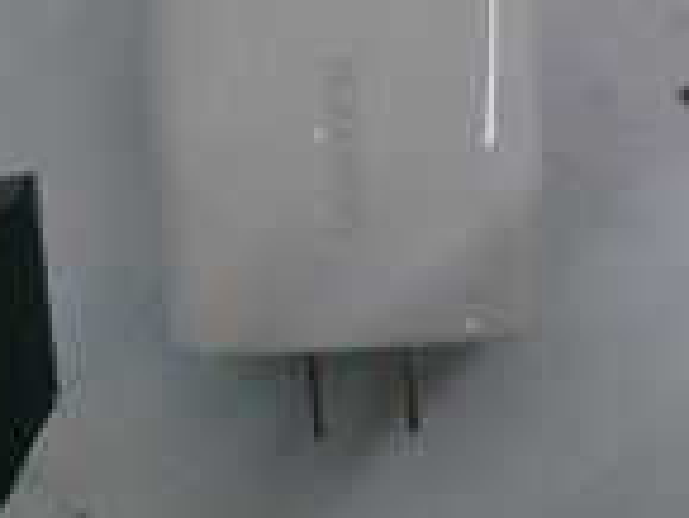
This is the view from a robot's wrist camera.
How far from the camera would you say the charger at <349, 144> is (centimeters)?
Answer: About 12.0cm from the camera.
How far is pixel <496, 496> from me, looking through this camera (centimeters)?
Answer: The camera is 15.7cm from pixel <496, 496>.
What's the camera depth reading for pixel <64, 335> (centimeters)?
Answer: Around 15.2cm.
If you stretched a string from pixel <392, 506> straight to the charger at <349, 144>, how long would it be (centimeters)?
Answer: ~6.3cm
